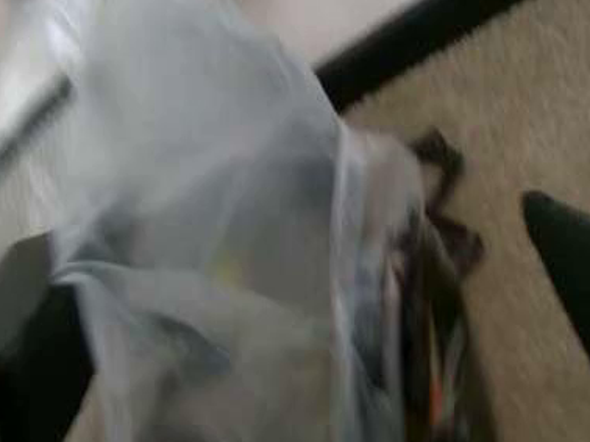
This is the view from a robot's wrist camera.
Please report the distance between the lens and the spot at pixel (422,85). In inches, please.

18.0

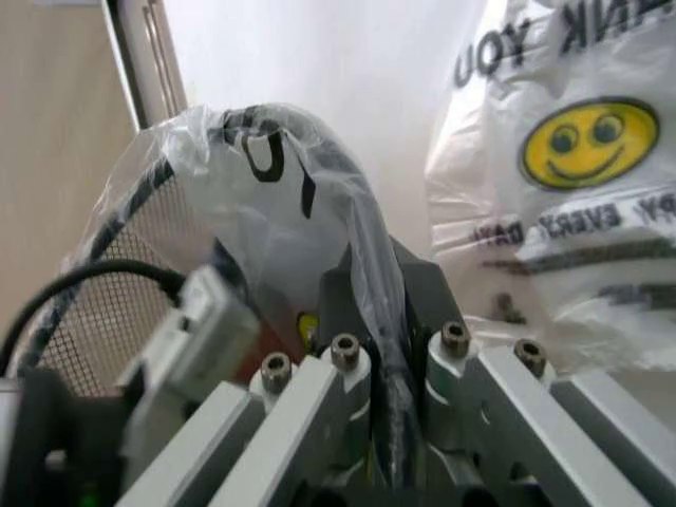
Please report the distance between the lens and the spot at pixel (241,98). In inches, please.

27.8

